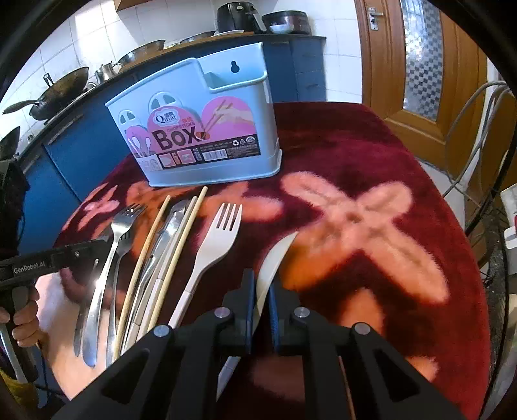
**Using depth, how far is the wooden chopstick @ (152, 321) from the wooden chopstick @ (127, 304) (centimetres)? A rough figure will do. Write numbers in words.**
three centimetres

